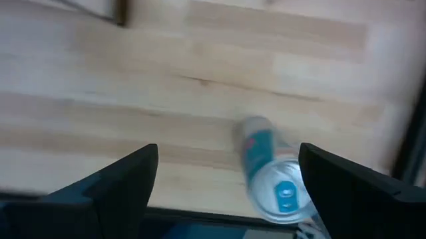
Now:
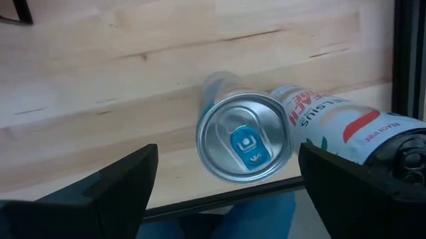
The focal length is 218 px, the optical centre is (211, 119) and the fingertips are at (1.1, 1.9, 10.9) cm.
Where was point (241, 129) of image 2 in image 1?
[285, 182]
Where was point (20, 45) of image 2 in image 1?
[110, 41]
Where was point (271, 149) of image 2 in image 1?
[300, 202]
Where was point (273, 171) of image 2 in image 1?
[295, 219]
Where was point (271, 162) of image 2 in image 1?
[296, 212]
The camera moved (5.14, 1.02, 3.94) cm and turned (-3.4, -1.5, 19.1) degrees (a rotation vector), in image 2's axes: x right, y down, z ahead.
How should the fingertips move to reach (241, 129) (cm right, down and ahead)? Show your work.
Same point in image 1: (285, 182)
Lens distortion: small
Corrected for the turn = (285, 182) rotated by (3.4, 1.5, -19.1) degrees = (305, 141)
Disparity in x = 305 − 241 = 64 px
Pixels from centre = 305 − 211 = 94 px
Depth = (focal length × move right − pixels from centre × move ahead) / disparity = (218 × 5.14 − 94 × 3.94) / 64 = (1120.52 − 370.36) / 64 = 750.16 / 64 = 11.7 cm
Right of the camera = (x − centre x) × depth / focal length = (241 − 211) × 11.7 / 218 = 1.6 cm
Down from the camera = (y − centre y) × depth / focal length = (129 − 119) × 11.7 / 218 = 0.5 cm
From the fingertips = (right, down, depth) − fingertips = (1.6, 0.5, 11.7) − (1.1, 1.9, 10.9) = (0.5, -1.4, 0.8) cm
Between the fingers? maybe
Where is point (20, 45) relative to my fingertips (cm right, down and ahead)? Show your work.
Same point in image 1: (110, 41)
Lens distortion: small
Corrected for the turn = (110, 41) rotated by (3.4, 1.5, -19.1) degrees = (93, 64)
Disparity in x = 93 − 20 = 73 px
Pixels from centre = 93 − 211 = -118 px
Depth = (focal length × move right − pixels from centre × move ahead) / disparity = (218 × 5.14 − (-118) × 3.94) / 73 = (1120.52 − (-464.92)) / 73 = 1585.44 / 73 = 21.7 cm
Right of the camera ≈ -19.3 cm
Down from the camera ≈ -7.5 cm
From the fingertips = (right, down, depth) − fingertips = (-19.3, -7.5, 21.7) − (1.1, 1.9, 10.9) = (-20.4, -9.4, 10.8) cm
Between the fingers? no
